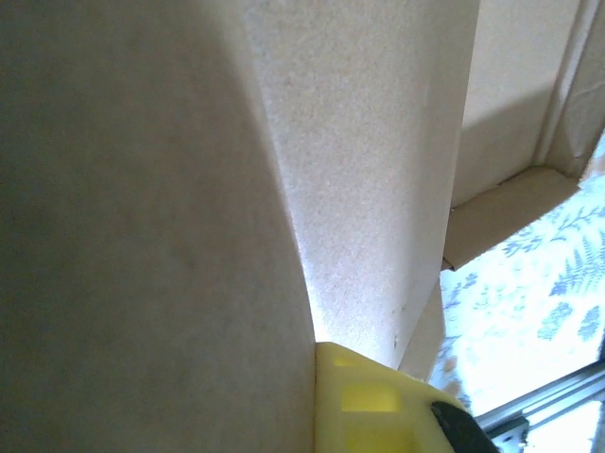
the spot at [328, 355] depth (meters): 0.08
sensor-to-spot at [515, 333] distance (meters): 0.45
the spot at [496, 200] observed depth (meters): 0.34
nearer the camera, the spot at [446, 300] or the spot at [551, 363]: spot at [446, 300]
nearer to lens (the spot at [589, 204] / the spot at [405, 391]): spot at [405, 391]
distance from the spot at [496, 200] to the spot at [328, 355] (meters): 0.31
